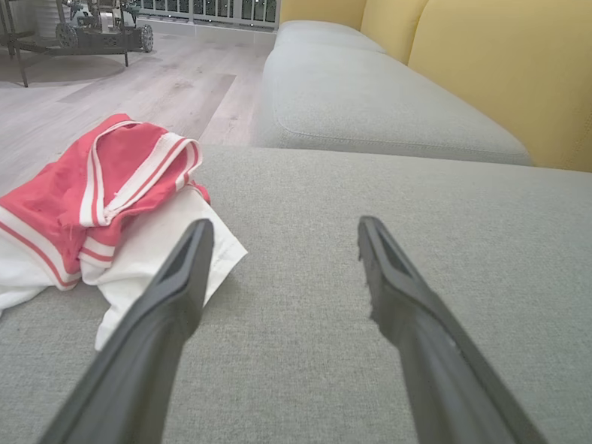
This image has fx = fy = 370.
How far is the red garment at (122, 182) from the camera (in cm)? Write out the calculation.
True span ~ 14.2 cm
Edge pixels: (26, 247), (188, 139)
Apparent span = sqrt((188 - 26)**2 + (247 - 139)**2) = 195 px
Depth = focal length * true span / apparent span = 370 * 14.2 / 195 = 26.9 cm
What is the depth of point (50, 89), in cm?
185.9
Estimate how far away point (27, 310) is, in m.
0.248
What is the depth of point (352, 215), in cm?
36.8
